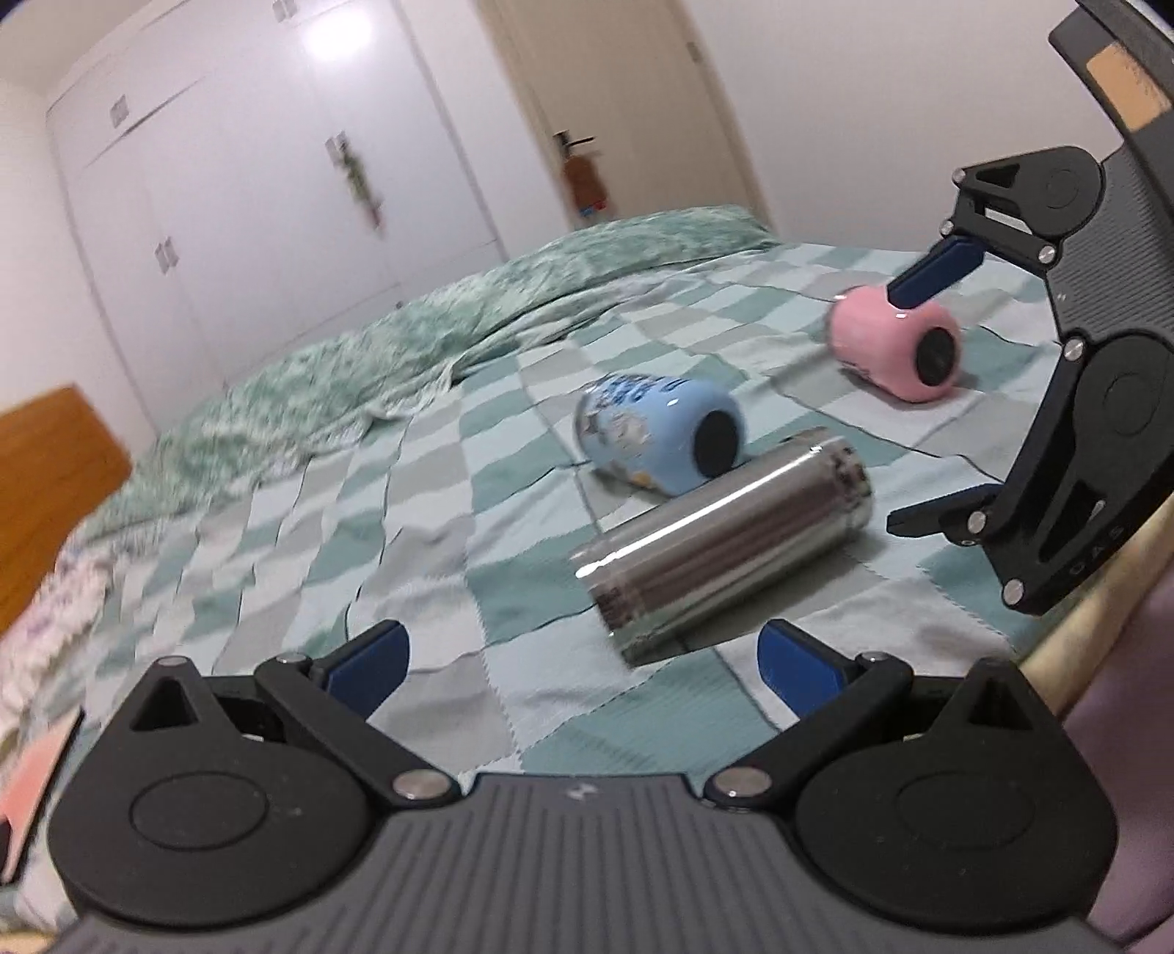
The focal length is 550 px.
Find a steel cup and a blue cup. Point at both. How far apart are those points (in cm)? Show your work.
Steel cup: at (723, 544), depth ≈ 24.0 cm
Blue cup: at (661, 434), depth ≈ 33.9 cm
Difference across the image ≈ 6.1 cm
Depth difference = 33.9 - 24.0 = 9.9 cm
Distance = √(difference across the image² + depth difference²) = √(6.1² + 9.9²) = 11.6 cm
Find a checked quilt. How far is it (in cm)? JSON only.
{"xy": [456, 514], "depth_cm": 48.4}
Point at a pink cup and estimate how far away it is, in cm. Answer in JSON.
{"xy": [896, 342], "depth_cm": 33.6}
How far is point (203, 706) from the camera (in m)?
0.067
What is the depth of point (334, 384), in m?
1.042
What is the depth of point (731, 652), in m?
0.221
